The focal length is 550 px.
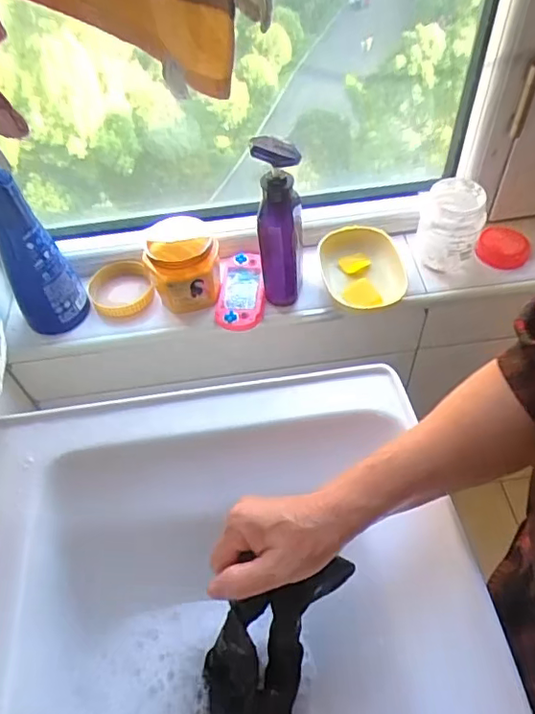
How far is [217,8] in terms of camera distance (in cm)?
42.3

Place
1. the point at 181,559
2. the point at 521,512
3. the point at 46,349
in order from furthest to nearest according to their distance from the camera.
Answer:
the point at 46,349, the point at 521,512, the point at 181,559

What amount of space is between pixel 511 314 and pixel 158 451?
566 mm

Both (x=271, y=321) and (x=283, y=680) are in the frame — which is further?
(x=271, y=321)

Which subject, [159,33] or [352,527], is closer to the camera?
[352,527]

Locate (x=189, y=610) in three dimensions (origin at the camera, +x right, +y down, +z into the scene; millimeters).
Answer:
(-75, 243, 531)

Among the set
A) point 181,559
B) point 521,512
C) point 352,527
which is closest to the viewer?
point 352,527

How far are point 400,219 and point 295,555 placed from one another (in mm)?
582

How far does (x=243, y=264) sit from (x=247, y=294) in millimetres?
66

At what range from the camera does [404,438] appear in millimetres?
420

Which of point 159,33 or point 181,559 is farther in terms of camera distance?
point 181,559

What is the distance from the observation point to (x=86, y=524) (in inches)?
20.53

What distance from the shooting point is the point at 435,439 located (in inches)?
15.93

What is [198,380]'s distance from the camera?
847 mm

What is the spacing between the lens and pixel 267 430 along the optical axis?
533mm

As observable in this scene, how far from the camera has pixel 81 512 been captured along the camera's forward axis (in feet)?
1.71

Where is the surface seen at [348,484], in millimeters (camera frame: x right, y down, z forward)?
(60, 94, 408)

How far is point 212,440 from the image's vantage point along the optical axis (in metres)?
0.53

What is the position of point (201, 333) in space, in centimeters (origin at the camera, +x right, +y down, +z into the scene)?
(-9.1, -3.2, 76.5)

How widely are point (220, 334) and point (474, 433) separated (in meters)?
0.44

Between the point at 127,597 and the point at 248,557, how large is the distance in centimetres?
19.6

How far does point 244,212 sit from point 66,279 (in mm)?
279

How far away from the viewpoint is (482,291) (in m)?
0.77
